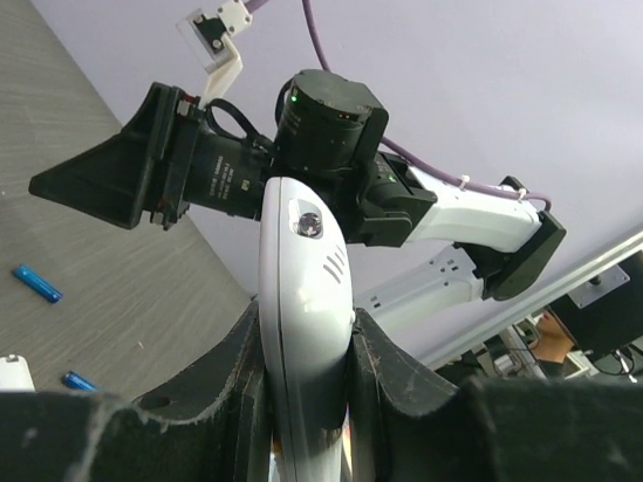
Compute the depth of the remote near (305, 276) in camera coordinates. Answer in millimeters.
Roughly 91 mm.
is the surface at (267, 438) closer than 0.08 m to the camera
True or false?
False.
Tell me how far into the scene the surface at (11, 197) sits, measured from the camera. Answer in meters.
Roughly 0.430 m from the viewpoint.
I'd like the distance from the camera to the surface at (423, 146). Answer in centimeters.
Roughly 81.4 cm from the viewpoint.
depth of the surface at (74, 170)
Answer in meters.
I'd say 0.312 m.
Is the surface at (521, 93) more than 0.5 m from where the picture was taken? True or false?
True.
